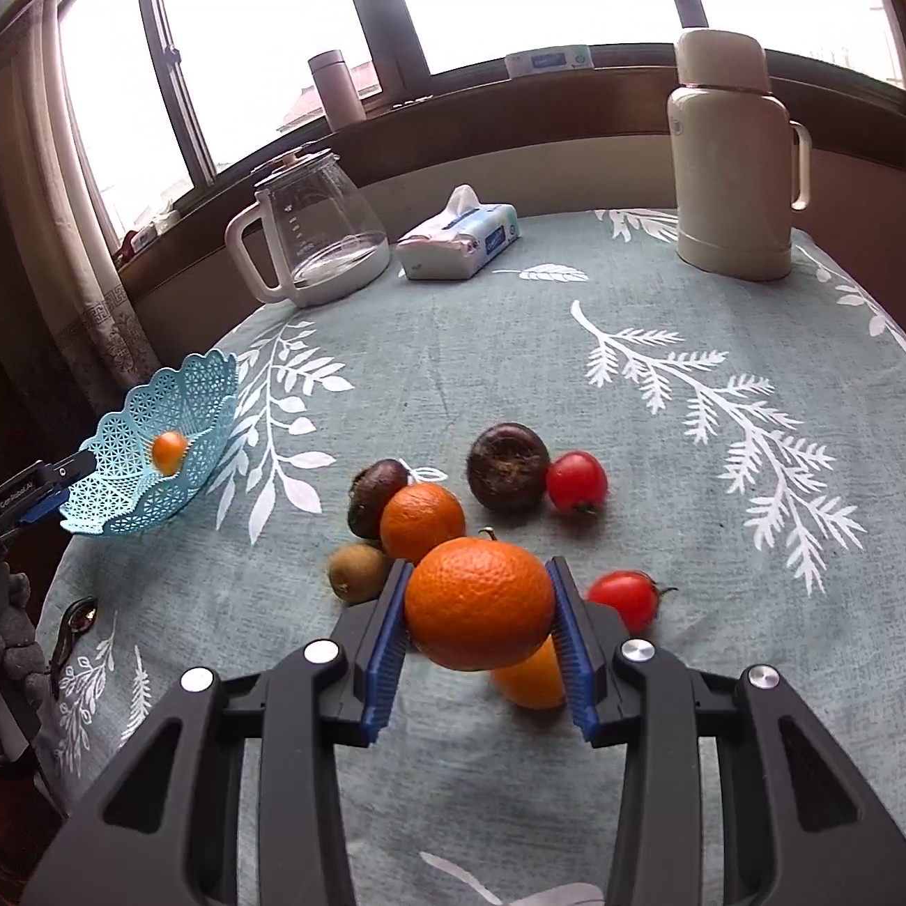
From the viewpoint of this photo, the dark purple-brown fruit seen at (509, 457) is 8.0 inches away.
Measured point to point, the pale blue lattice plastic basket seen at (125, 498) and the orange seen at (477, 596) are 15.2 inches apart.
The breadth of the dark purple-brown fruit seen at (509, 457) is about 1.5 inches.
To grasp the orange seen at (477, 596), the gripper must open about 1.4 inches.
